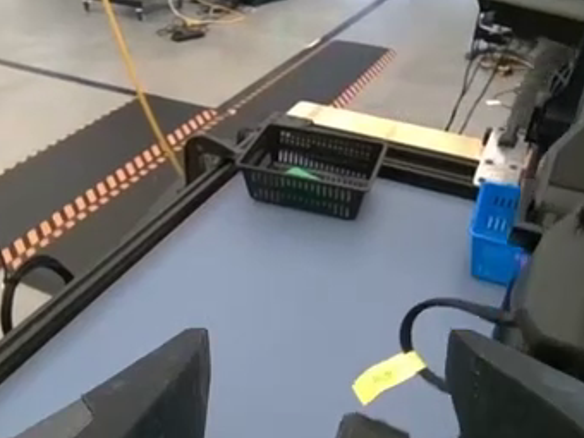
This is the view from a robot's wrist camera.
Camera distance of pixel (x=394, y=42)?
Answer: 4.12 m
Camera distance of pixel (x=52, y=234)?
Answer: 2.02 m
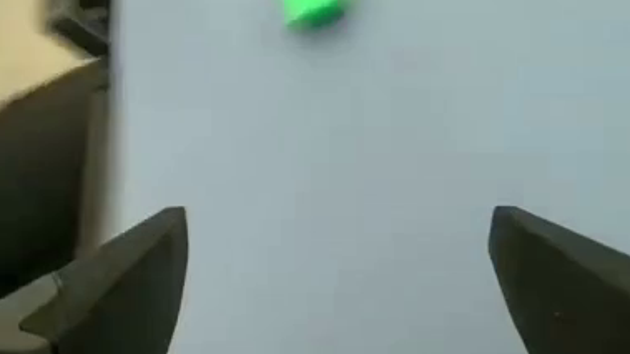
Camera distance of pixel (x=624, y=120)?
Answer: 0.23 m
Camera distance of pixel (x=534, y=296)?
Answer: 0.09 m
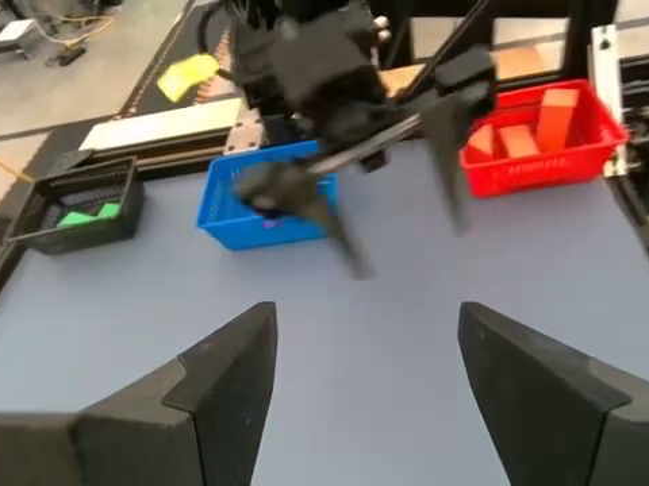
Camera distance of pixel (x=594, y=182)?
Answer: 0.45 m
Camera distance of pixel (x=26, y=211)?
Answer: 0.57 m
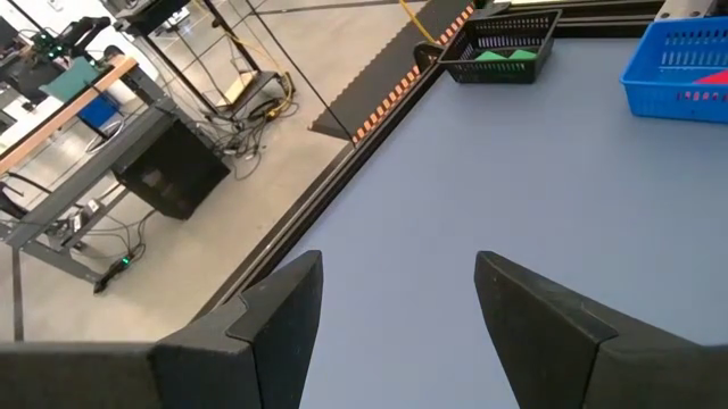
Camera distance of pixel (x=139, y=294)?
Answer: 2.13 m
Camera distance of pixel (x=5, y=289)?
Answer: 3.02 m
